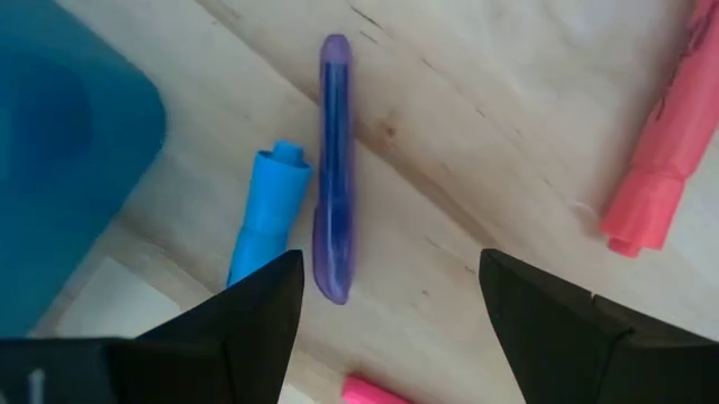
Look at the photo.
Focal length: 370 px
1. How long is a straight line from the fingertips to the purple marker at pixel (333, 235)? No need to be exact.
1 inch.
